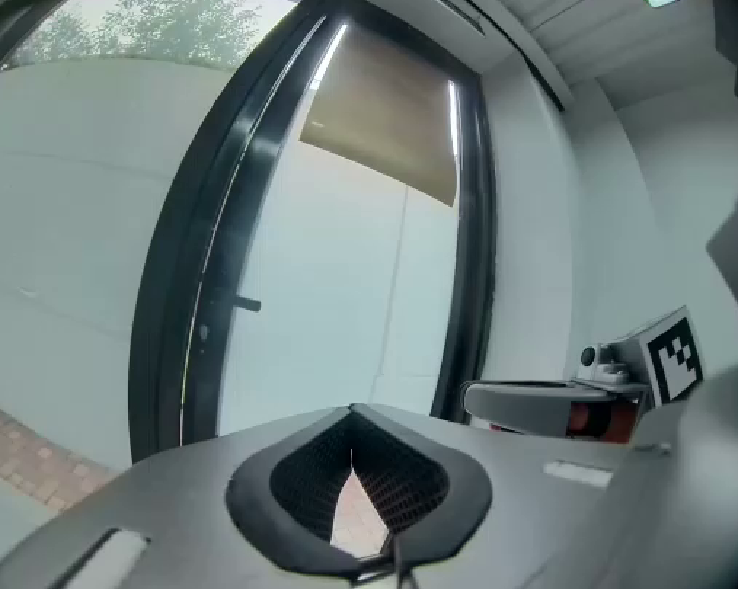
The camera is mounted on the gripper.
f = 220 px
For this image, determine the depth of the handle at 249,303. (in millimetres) about 451 millimetres
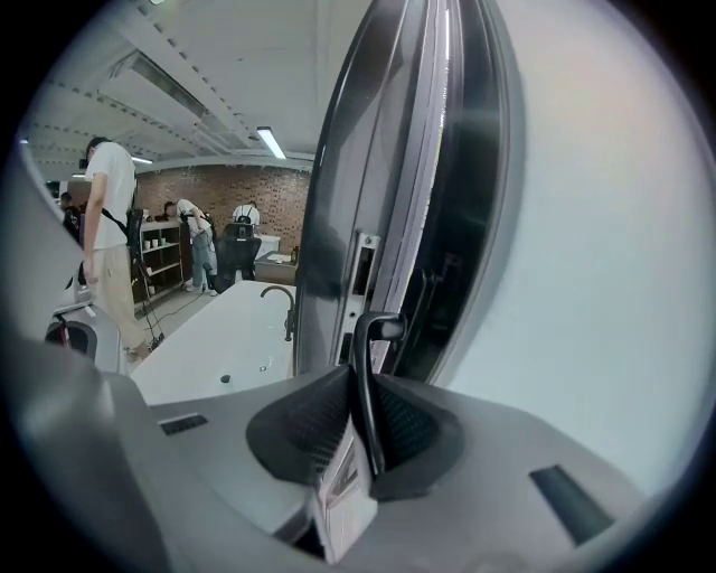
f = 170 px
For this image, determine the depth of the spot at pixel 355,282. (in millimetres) about 147 millimetres
